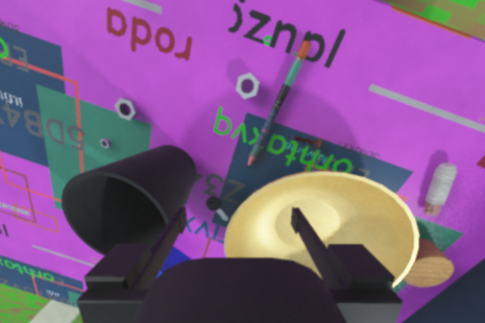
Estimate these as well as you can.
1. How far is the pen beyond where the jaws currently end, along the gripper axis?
3.3 inches
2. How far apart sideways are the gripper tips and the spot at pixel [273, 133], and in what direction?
Right 1.4 inches
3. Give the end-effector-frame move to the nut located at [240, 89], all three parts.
Right 0.1 inches; up 3.5 inches; forward 3.3 inches
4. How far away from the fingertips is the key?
5.1 inches
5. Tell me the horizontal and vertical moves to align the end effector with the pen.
Right 1.5 inches; up 3.2 inches
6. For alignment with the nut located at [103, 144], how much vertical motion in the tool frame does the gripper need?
Up 1.4 inches
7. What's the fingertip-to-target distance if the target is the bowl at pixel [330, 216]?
6.1 inches
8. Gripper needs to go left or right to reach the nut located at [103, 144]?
Left
